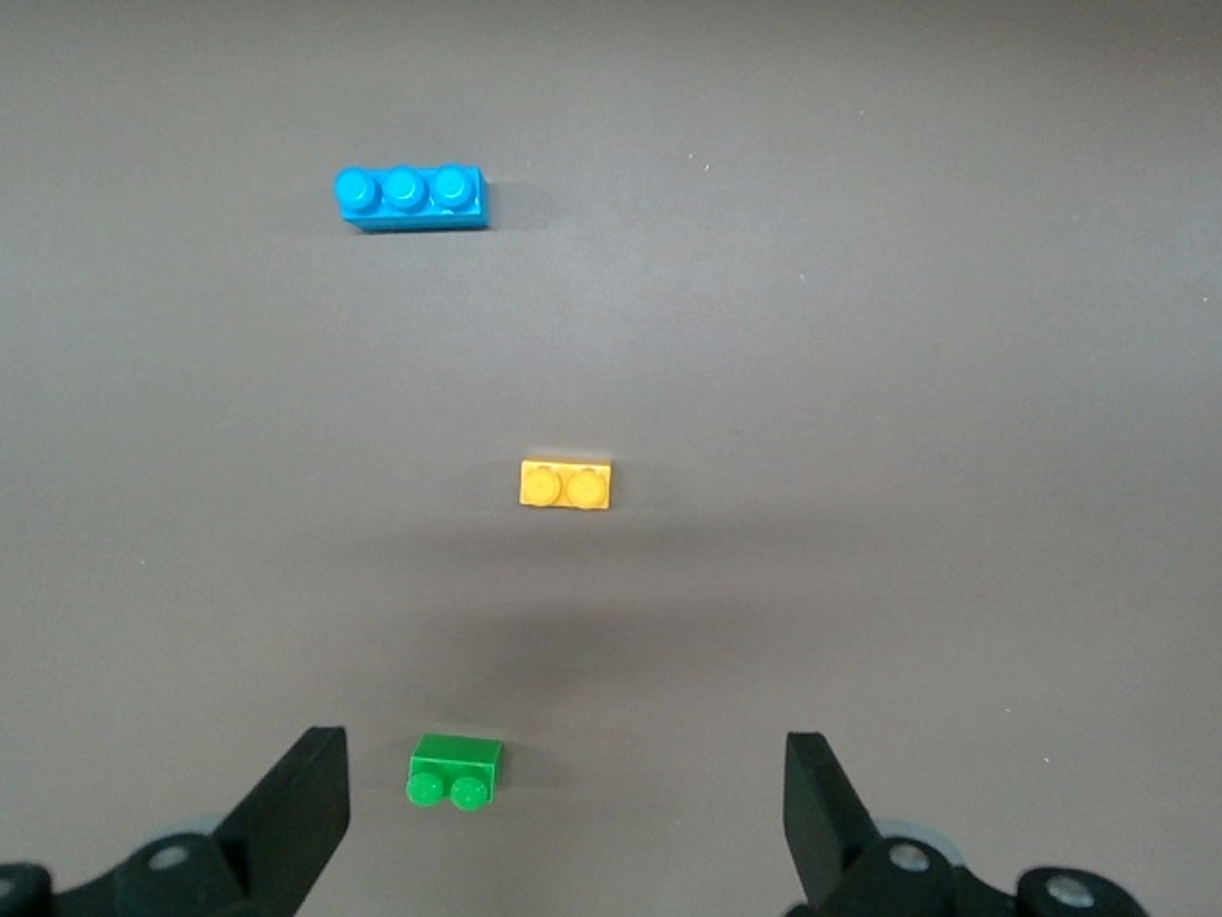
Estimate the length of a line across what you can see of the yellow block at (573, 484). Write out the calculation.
Physical size ≈ 6.1 cm
Edges: (522, 482), (610, 487)
Size in the image = √((610 − 522)² + (487 − 482)²) = 88 px
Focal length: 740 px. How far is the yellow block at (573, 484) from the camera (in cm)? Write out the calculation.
Distance from the camera = focal length × physical size / size in the image = 740 × 6.1 / 88 = 51.3 cm
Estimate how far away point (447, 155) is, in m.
0.53
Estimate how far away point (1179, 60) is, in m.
0.53
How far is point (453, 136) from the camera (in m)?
0.53
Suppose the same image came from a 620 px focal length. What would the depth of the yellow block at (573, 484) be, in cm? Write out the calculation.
Distance from the camera = focal length × physical size / size in the image = 620 × 6.1 / 88 = 43.0 cm
